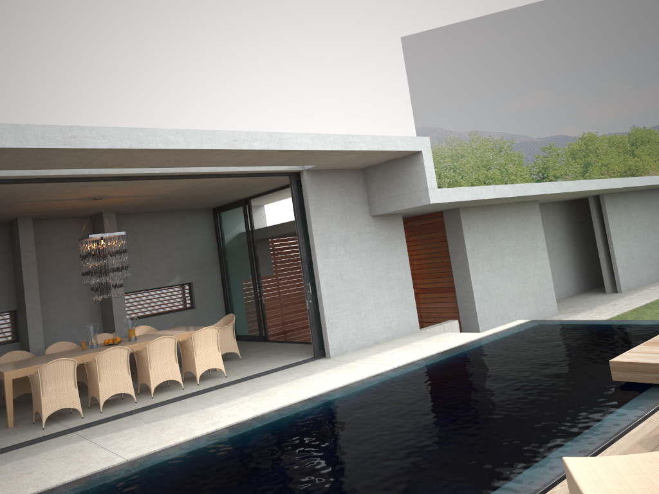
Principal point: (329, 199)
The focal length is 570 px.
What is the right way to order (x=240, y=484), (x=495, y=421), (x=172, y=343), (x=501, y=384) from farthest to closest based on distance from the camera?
(x=172, y=343) > (x=501, y=384) > (x=495, y=421) > (x=240, y=484)

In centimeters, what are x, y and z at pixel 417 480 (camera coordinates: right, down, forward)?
(66, 211, 427)

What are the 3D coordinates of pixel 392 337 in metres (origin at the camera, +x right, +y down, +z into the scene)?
(1.19, 2.59, 10.66)

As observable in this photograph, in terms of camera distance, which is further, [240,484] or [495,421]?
[495,421]

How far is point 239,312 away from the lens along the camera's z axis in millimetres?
13428

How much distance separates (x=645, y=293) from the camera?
1601 cm

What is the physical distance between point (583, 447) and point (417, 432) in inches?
58.4

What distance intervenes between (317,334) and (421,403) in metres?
3.80

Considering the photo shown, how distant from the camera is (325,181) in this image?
1024cm

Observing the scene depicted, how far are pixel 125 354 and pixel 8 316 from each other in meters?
4.34

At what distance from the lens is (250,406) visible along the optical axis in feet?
23.6

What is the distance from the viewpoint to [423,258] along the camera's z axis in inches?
543

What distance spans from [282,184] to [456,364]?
17.0ft

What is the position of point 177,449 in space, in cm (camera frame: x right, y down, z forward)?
(-157, 259, 588)

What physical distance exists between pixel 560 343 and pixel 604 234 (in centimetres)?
1055

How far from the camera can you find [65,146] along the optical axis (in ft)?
19.8

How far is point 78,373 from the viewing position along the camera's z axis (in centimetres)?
978

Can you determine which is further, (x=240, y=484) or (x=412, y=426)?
(x=412, y=426)

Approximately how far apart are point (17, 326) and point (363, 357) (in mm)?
6903

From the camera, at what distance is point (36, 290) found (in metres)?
10.7

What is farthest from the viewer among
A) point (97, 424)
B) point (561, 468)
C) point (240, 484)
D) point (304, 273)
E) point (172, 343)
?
point (304, 273)

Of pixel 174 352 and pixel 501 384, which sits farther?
pixel 174 352

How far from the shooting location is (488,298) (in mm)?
12691
